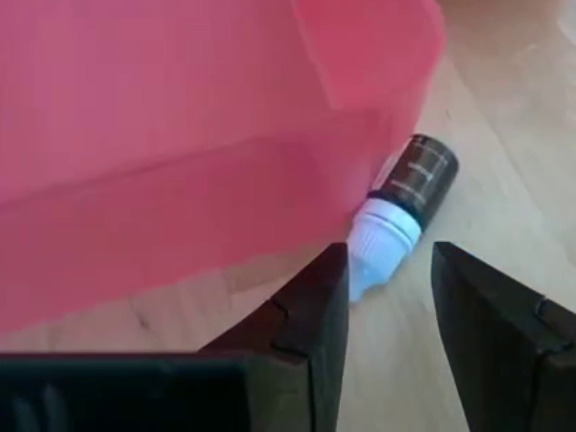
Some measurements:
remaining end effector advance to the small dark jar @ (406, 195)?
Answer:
Approximately 0.018 metres
